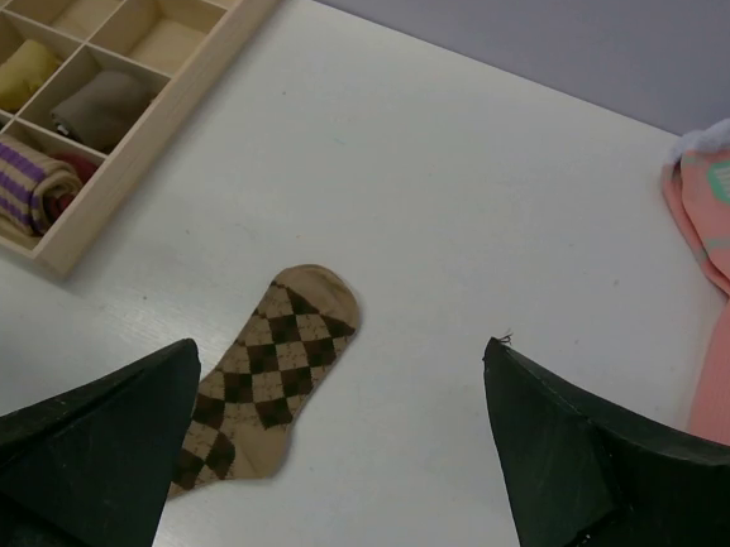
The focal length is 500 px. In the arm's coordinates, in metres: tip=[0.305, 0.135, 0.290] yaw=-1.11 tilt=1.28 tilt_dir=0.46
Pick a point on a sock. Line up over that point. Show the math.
Sock: pixel (303, 325)
Where the gripper would land: (352, 450)
Gap right in the image ≈ -0.044 m
Gap up in the image ≈ 0.105 m
Image right, in the arm's axes = (cos(yaw), sin(yaw)) = (cos(-1.11), sin(-1.11)) = (0.445, -0.896)
Image up, in the arm's axes = (-sin(yaw), cos(yaw)) = (0.896, 0.445)
Move = gap right · image right + gap up · image up = -0.044 · (0.445, -0.896) + 0.105 · (0.896, 0.445) = (0.074, 0.086) m
New position = tip + move = (0.305, 0.135) + (0.074, 0.086) = (0.379, 0.221) m
Distance to move = √(0.074² + 0.086²) = 0.113 m
Lined up before moving (within 0.02 m)? 0.113 ≥ 0.02, so no
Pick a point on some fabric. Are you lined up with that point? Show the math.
Fabric: pixel (15, 180)
Where the gripper would land: (352, 450)
Gap right in the image ≈ -0.293 m
Gap up in the image ≈ 0.213 m
Image right, in the arm's axes = (cos(yaw), sin(yaw)) = (cos(-1.11), sin(-1.11)) = (0.445, -0.896)
Image up, in the arm's axes = (-sin(yaw), cos(yaw)) = (0.896, 0.445)
Move = gap right · image right + gap up · image up = -0.293 · (0.445, -0.896) + 0.213 · (0.896, 0.445) = (0.060, 0.357) m
New position = tip + move = (0.305, 0.135) + (0.060, 0.357) = (0.365, 0.492) m
Distance to move = √(0.060² + 0.357²) = 0.362 m
Lined up (within 0.02 m)? 0.362 ≥ 0.02, so no
